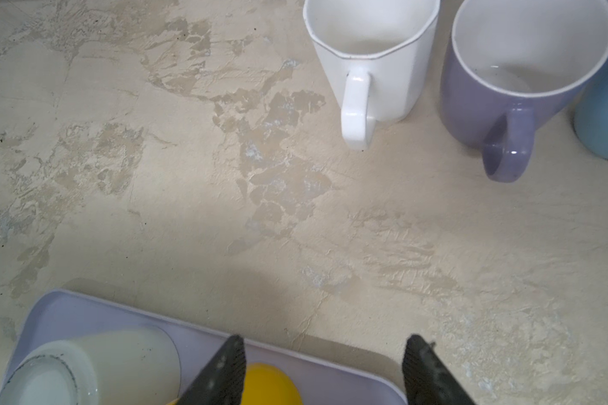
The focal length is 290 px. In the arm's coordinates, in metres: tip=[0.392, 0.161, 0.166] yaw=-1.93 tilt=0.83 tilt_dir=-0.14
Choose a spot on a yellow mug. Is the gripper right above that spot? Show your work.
Yellow mug: at (270, 404)
Spot straight below the gripper: (365, 322)
Offset right in the picture ≈ -0.060 m
Offset up in the picture ≈ -0.043 m
Picture right, in the arm's axes = (cos(yaw), sin(yaw)) = (cos(-1.93), sin(-1.93)) = (-0.352, -0.936)
Picture up, in the arm's axes = (-sin(yaw), cos(yaw)) = (0.936, -0.352)
Move = offset right × picture right + offset up × picture up = -0.060 × (-0.352, -0.936) + (-0.043) × (0.936, -0.352) = (-0.019, 0.071) m
Goal = tip + move = (0.392, 0.161) + (-0.019, 0.071) = (0.373, 0.232) m
Distance to move = √((-0.019)² + 0.071²) = 0.073 m
Lined up (within 0.02 m)? 0.073 ≥ 0.02, so no
